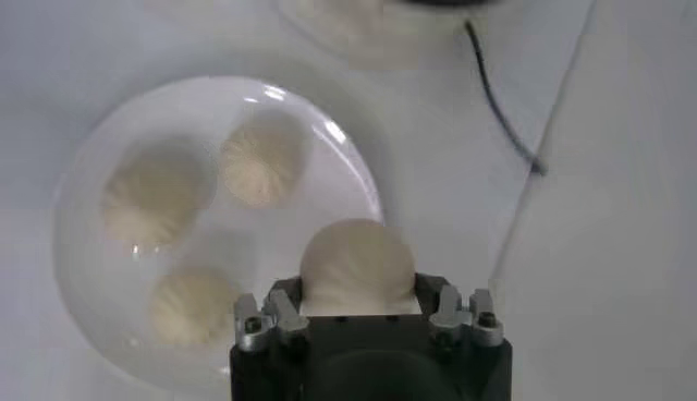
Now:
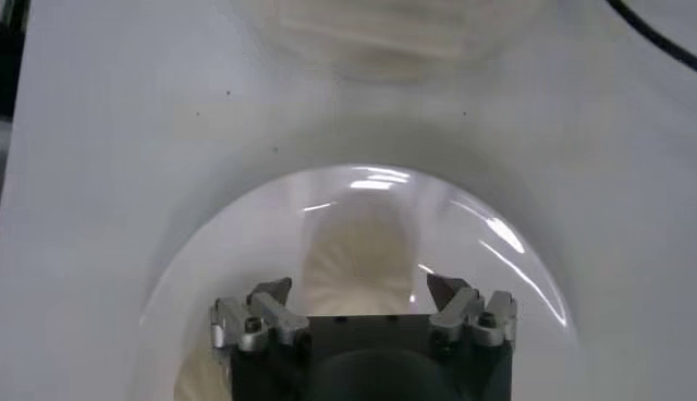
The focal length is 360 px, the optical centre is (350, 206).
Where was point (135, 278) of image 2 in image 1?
[88, 107]
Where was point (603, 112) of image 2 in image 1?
[457, 133]
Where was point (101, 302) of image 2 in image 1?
[53, 113]
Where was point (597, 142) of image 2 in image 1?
[446, 149]
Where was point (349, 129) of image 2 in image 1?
[290, 70]
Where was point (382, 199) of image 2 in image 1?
[294, 125]
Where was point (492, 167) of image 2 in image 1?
[376, 137]
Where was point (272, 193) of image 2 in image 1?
[220, 88]
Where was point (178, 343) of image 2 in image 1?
[109, 164]
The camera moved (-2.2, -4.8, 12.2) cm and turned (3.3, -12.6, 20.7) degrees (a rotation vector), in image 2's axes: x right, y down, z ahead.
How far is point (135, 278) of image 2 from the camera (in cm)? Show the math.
In image 1: (88, 107)
Lens distortion: small
Without the rotation = (88, 107) rotated by (-3.3, 12.6, -20.7) degrees = (182, 212)
Disparity in y = 212 − 278 = -66 px
Pixels from centre = 212 − 206 = 6 px
Depth = (focal length × move down − pixels from centre × move ahead) ÷ disparity = (360 × (-4.8) − 6 × 12.2) ÷ (-66) = (-1728 − 73.2) ÷ (-66) = -1801.2 ÷ (-66) = 27.3 cm
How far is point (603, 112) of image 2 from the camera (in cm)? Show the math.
In image 1: (457, 133)
Lens distortion: small
Without the rotation = (457, 133) rotated by (-3.3, 12.6, -20.7) degrees = (514, 99)
Disparity in x = 514 − 603 = -89 px
Pixels from centre = 514 − 350 = 164 px
Depth = (focal length × move right − pixels from centre × move ahead) ÷ disparity = (360 × (-2.2) − 164 × 12.2) ÷ (-89) = (-792 − 2000.8) ÷ (-89) = -2792.8 ÷ (-89) = 31.4 cm
